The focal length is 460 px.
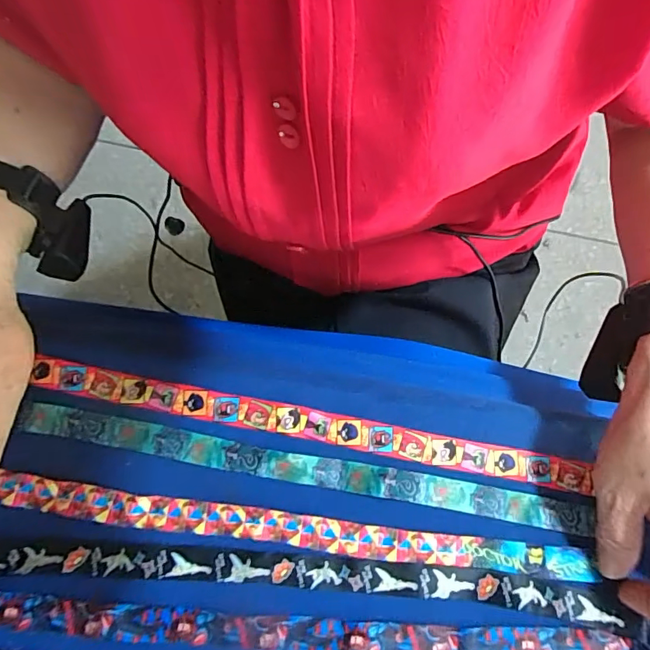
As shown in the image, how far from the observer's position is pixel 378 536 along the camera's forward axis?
294 mm

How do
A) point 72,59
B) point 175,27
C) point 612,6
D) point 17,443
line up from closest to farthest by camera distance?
point 612,6
point 175,27
point 72,59
point 17,443

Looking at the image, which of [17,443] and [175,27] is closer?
[175,27]

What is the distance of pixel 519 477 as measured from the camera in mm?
296

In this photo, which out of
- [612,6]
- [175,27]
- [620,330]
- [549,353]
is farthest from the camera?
[549,353]

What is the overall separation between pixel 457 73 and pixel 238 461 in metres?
0.26

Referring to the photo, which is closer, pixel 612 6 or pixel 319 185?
pixel 612 6

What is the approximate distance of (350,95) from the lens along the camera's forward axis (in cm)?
20.1

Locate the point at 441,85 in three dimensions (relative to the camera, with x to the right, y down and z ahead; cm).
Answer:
(4.9, -9.9, 18.4)

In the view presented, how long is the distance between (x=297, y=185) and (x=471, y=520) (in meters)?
0.24

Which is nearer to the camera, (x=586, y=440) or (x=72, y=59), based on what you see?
(x=72, y=59)

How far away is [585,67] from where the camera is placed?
19.4 cm

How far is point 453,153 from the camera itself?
0.21 metres

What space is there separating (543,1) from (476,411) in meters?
0.25

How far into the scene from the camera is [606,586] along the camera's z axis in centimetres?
27.2

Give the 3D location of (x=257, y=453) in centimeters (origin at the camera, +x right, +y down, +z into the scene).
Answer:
(-4.3, 8.6, 31.2)

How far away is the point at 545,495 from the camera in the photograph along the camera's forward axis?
0.29 meters

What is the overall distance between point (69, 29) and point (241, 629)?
1.114 ft

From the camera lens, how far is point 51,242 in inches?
15.22

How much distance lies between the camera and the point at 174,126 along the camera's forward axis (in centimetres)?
24.4

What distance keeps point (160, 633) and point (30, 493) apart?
12.4cm

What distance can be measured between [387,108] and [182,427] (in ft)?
0.79

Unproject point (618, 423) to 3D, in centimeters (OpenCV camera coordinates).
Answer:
(16.8, 5.6, 24.4)
